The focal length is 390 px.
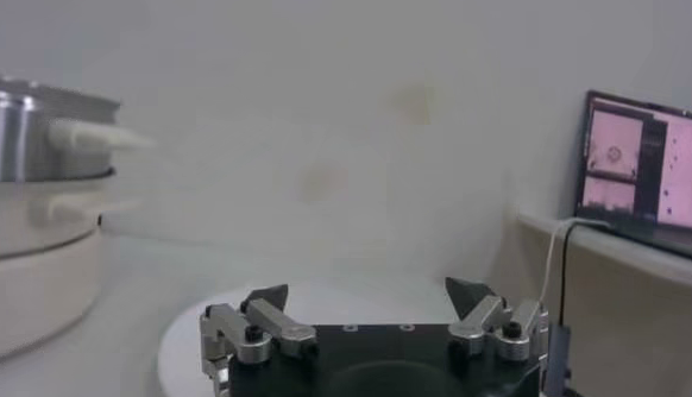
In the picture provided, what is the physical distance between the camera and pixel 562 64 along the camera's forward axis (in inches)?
31.02

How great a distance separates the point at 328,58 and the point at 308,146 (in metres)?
0.165

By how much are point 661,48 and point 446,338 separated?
3.239 ft

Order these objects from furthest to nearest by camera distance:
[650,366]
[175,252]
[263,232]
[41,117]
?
[650,366] > [263,232] > [175,252] > [41,117]

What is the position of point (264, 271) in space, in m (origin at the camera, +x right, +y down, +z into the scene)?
(-0.133, 0.120, 0.644)

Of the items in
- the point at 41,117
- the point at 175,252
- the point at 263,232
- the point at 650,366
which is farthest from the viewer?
the point at 650,366

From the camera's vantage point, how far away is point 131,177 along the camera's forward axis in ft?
2.283

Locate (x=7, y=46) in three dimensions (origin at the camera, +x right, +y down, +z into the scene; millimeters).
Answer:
(-567, -254, 659)

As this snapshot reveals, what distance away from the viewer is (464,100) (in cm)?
76.5

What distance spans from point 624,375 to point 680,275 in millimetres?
539

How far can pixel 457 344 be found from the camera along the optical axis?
15.2 cm

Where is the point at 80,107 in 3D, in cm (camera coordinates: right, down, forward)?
(-22.8, -7.8, 33.7)

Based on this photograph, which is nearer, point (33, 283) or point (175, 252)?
point (33, 283)

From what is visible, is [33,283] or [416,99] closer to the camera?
[33,283]

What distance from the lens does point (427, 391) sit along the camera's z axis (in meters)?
0.124

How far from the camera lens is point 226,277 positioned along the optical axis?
58.6 cm

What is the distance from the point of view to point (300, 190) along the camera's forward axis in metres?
0.739

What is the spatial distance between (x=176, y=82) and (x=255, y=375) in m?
0.675

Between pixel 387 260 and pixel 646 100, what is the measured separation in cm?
65.6

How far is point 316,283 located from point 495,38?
1.896ft

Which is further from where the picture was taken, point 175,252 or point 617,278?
point 617,278

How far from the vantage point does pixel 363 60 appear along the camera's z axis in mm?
727

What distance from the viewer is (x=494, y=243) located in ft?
2.651
